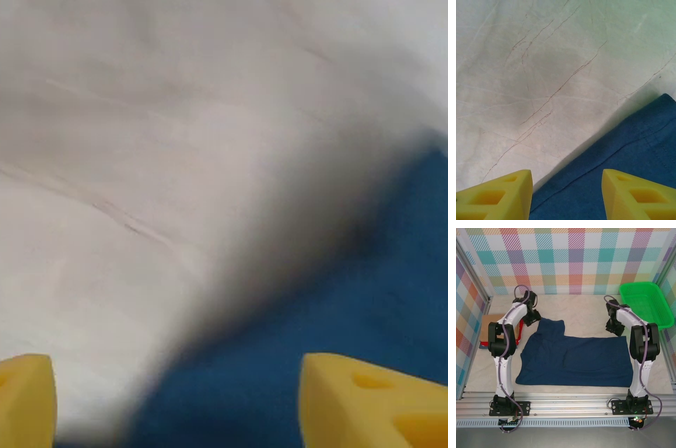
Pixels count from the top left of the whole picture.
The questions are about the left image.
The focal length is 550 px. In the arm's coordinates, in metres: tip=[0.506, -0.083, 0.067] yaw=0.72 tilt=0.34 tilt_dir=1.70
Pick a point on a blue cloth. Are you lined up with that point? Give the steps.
Blue cloth: pixel (405, 327)
Going straight down, the gripper lands at: (141, 289)
Gap right in the image ≈ 0.064 m
Gap up in the image ≈ -0.010 m
Image right, in the arm's axes = (cos(yaw), sin(yaw)) = (cos(0.72), sin(0.72)) = (0.752, 0.659)
Image up, in the arm's axes = (-sin(yaw), cos(yaw)) = (-0.659, 0.752)
Move = gap right × image right + gap up × image up = 0.064 × (0.752, 0.659) + (-0.010) × (-0.659, 0.752) = (0.055, 0.035) m
Target = tip + move = (0.506, -0.083) + (0.055, 0.035) = (0.561, -0.048) m
Distance to move = √(0.055² + 0.035²) = 0.065 m
Lined up (within 0.02 m)? 0.065 ≥ 0.02, so no
